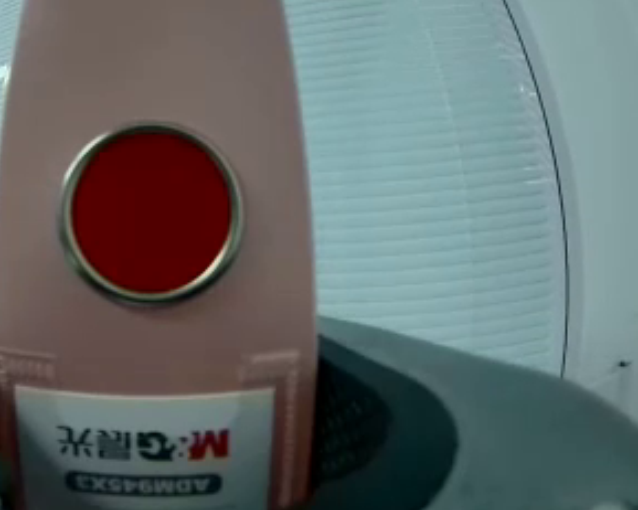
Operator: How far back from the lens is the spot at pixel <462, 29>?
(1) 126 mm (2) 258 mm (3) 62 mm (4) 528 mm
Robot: 4
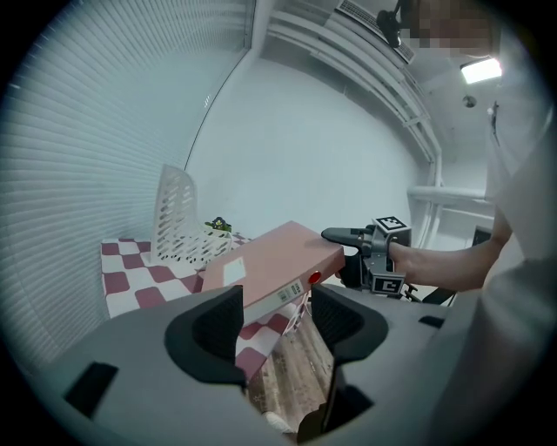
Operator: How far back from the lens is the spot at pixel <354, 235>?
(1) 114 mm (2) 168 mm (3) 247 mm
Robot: 3
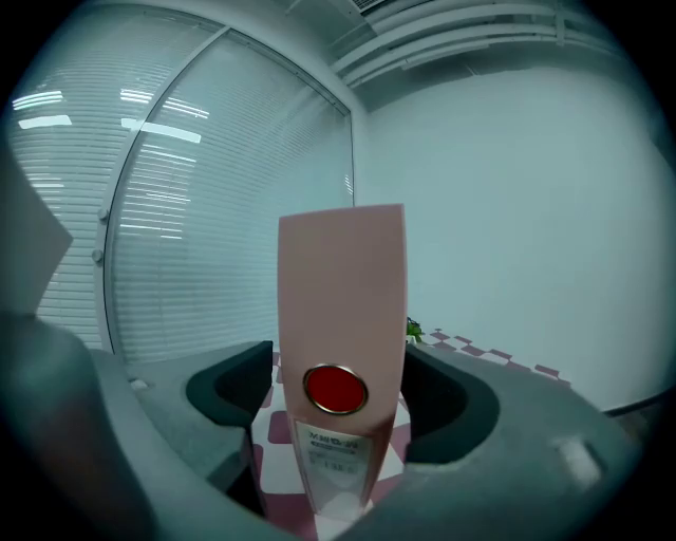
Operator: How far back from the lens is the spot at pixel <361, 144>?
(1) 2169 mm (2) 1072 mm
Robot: 2
